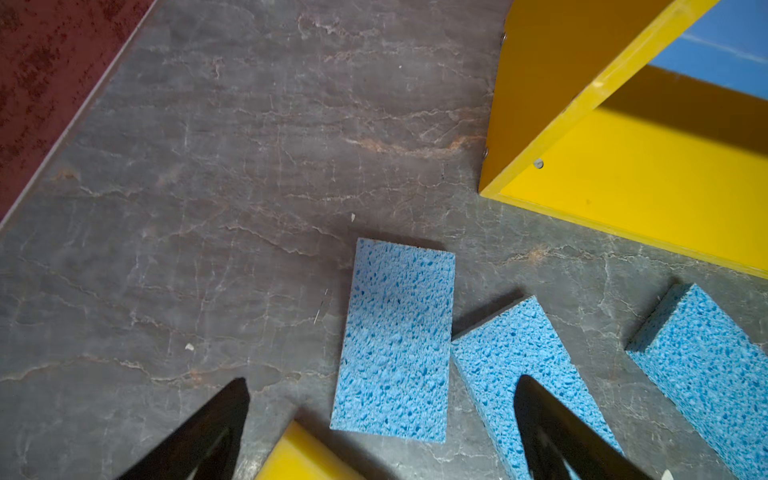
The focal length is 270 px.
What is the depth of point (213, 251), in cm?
20.6
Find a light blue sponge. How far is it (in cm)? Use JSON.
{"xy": [390, 401], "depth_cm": 18.2}
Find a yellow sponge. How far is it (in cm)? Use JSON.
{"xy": [300, 459], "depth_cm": 15.4}
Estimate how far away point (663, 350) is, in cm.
20.3
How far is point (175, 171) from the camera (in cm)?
21.8
